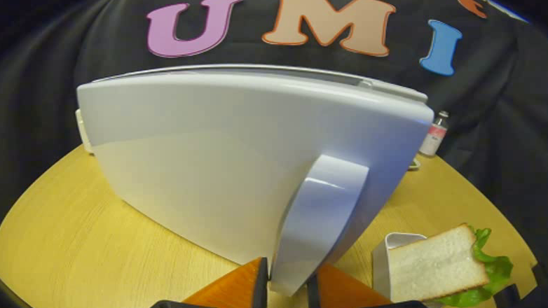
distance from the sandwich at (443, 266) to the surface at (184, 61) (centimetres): 75.8
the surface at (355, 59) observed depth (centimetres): 55.9
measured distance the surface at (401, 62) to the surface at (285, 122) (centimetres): 63.4
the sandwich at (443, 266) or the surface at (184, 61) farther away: surface at (184, 61)
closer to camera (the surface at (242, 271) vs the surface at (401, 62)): surface at (242, 271)
